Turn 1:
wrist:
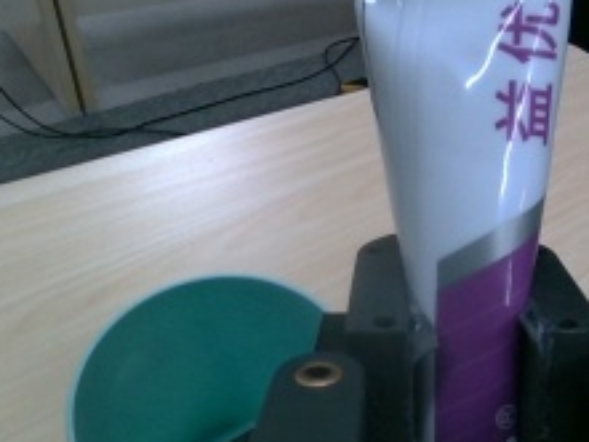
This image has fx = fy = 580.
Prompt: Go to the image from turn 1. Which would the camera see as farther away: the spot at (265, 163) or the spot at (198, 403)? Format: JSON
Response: {"estimate": "spot at (265, 163)"}

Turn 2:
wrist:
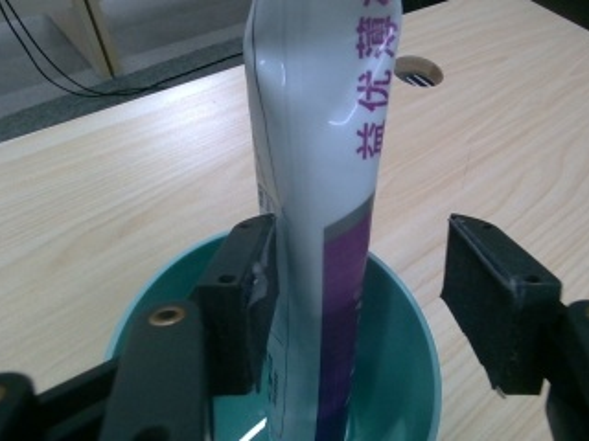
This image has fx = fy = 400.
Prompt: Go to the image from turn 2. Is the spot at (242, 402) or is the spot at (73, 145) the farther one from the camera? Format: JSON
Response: {"estimate": "spot at (73, 145)"}

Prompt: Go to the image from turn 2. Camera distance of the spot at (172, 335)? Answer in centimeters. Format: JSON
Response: {"estimate_cm": 6.5}

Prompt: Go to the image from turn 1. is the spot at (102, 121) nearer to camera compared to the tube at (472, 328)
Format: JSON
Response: {"estimate": false}

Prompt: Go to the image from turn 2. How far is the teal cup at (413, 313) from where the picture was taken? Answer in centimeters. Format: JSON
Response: {"estimate_cm": 9.8}

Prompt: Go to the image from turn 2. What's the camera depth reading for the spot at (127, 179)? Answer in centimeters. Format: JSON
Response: {"estimate_cm": 26.9}

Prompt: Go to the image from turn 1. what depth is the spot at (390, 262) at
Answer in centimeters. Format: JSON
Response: {"estimate_cm": 9.4}

